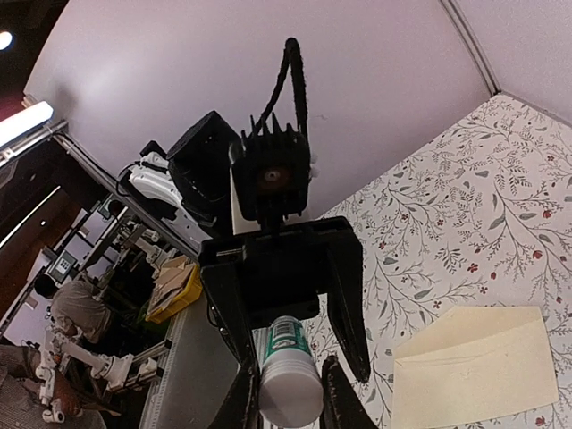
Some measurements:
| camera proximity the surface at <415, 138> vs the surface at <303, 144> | surface at <303, 144> |
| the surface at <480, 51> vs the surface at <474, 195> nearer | surface at <474, 195> |
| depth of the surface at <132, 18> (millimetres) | 572 |
